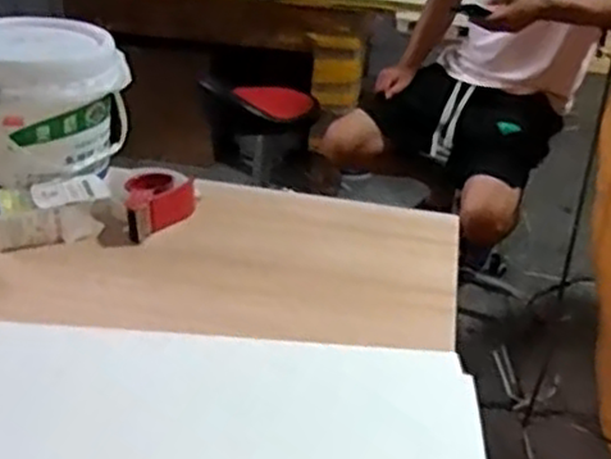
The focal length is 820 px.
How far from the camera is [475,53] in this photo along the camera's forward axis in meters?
2.148

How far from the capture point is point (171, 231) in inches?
50.77

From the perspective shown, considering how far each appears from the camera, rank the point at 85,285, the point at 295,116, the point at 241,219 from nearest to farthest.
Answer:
the point at 85,285, the point at 241,219, the point at 295,116

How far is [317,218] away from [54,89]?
17.41 inches

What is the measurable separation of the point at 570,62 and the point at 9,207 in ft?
4.704

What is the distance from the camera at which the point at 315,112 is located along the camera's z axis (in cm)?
263.1

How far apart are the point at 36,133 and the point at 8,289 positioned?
242mm

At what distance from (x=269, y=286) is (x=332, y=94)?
1852 millimetres

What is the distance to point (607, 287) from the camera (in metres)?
1.796

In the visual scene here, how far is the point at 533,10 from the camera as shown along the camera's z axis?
1.828 meters

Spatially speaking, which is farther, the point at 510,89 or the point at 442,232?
the point at 510,89

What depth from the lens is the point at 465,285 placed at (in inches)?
99.74

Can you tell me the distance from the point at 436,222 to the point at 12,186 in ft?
2.233

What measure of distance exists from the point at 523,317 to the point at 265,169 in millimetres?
942

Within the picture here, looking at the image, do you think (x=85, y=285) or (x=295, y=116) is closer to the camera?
(x=85, y=285)

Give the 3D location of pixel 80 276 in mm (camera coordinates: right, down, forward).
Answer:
(-324, 67, 1194)

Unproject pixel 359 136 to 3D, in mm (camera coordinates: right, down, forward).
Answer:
(144, -248, 2177)

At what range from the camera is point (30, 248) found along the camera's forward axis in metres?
1.226

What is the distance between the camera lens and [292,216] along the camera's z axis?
1.315 meters

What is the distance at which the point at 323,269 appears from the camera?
1.187m

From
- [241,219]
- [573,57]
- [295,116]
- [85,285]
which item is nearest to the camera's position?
[85,285]

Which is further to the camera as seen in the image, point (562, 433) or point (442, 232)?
point (562, 433)

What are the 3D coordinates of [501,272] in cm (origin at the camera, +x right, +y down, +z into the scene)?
(65.9, 14.4, 272.6)
